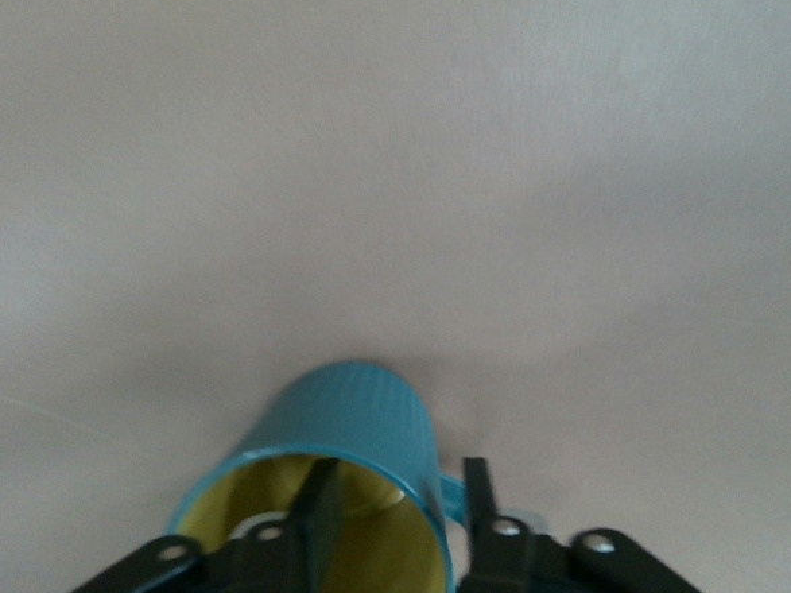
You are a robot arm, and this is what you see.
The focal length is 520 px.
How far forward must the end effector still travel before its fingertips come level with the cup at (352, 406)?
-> 0.6 inches
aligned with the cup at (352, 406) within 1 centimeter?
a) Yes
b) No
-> b) No
